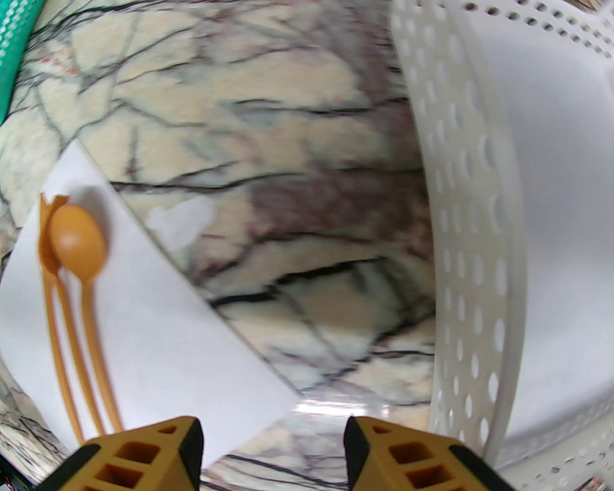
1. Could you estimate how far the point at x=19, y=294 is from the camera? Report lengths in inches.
7.0
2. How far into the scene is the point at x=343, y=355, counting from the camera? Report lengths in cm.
14.0
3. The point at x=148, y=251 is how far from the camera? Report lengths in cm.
15.4
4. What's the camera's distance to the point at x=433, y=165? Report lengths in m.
0.116
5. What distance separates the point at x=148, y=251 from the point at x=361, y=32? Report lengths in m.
0.155
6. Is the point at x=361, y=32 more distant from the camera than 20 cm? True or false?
false
